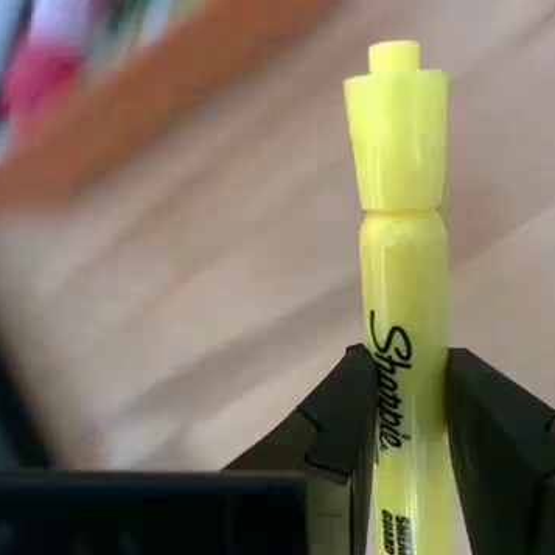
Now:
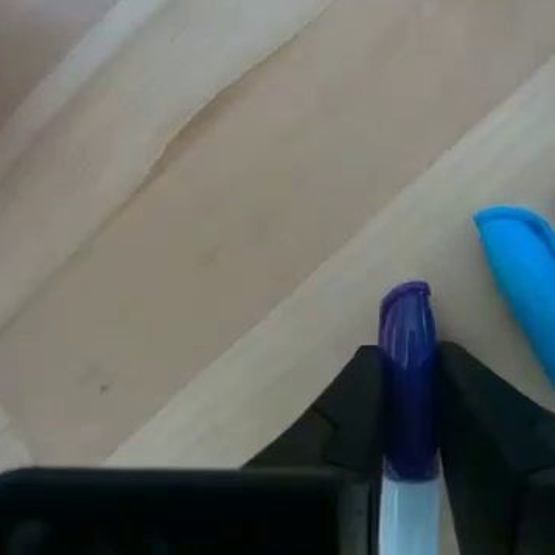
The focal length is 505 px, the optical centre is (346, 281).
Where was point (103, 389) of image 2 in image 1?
[484, 211]
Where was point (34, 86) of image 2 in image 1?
out of view
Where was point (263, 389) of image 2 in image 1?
out of view
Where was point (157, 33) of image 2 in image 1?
out of view
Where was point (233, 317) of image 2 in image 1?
out of view
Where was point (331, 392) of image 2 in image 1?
on the gripper
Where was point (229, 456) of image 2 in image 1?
out of view
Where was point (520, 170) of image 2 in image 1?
out of view
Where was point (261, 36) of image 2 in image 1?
out of view
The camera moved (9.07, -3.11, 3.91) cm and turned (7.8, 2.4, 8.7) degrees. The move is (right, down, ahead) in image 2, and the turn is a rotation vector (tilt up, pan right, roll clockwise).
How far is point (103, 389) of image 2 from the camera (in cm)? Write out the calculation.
Match in image 1: (484, 211)
Lens distortion: small
With the camera's turn undone = (484, 211) rotated by (-7.8, -2.4, -8.7) degrees = (453, 262)
Disparity in x = 453 − 103 = 350 px
Pixels from centre = 453 − 346 = 107 px
Depth = (focal length × move right − pixels from centre × move ahead) / disparity = (505 × 9.07 − 107 × 3.91) / 350 = (4580.35 − 418.37) / 350 = 4161.98 / 350 = 11.9 cm
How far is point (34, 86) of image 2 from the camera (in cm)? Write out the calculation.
Match in image 1: out of view, so can't triangulate
Depth by eye ≈ 12.6 cm
